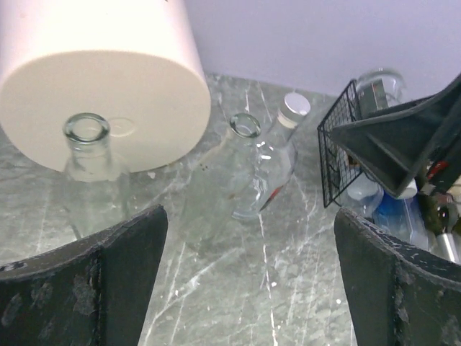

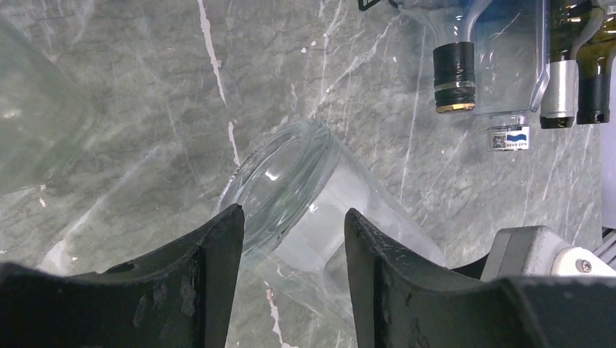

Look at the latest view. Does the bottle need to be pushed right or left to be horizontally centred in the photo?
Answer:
left
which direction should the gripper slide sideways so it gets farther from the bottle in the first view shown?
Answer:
right
